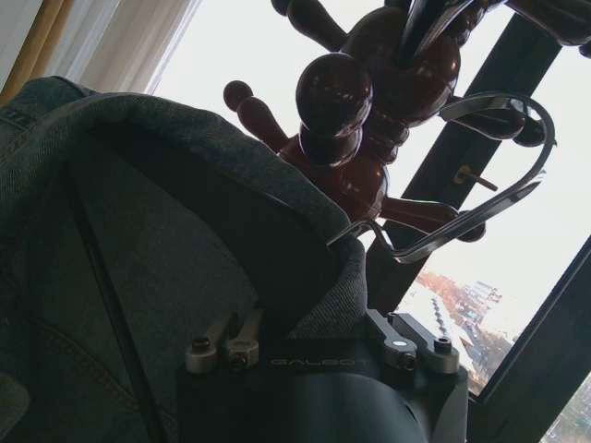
Give me the depth of the spot at (288,124). Report lengths in m. 1.36 m
